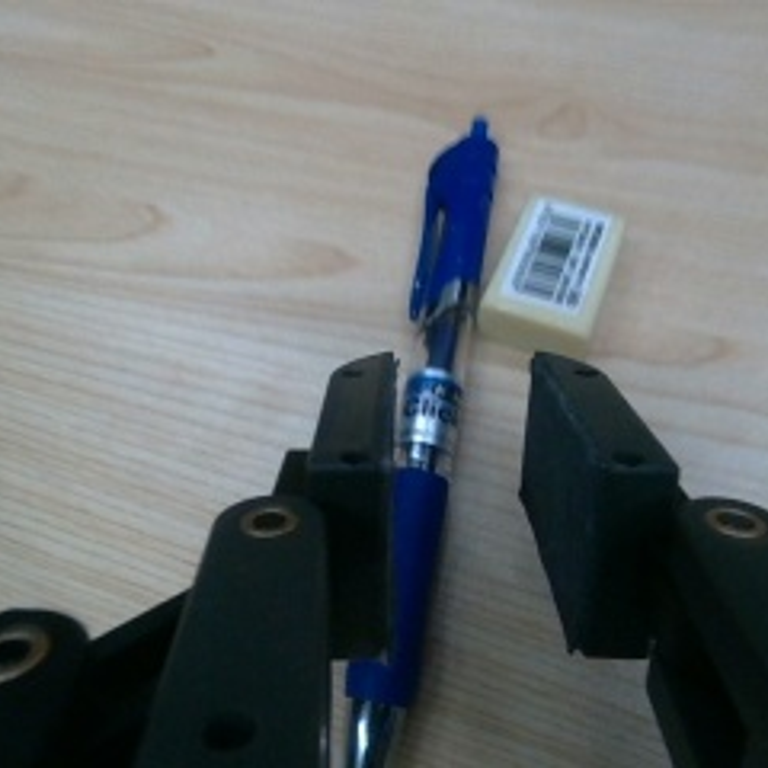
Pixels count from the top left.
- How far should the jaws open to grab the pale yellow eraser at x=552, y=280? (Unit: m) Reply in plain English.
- Around 0.022 m across.
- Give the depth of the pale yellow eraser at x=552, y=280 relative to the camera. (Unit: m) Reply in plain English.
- Depth: 0.139 m.
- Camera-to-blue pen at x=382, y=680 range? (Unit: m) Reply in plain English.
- I'd say 0.095 m.
